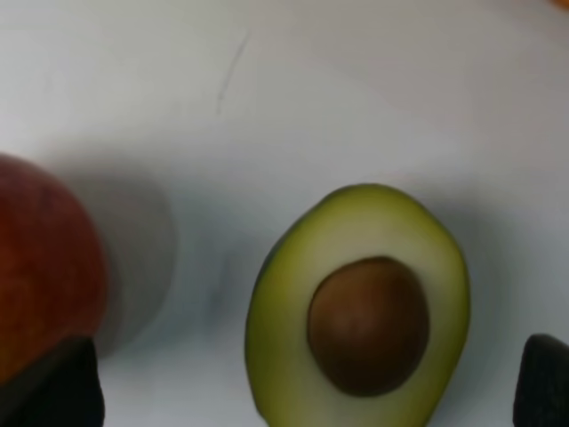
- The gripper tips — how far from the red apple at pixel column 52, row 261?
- About 7.0 centimetres.
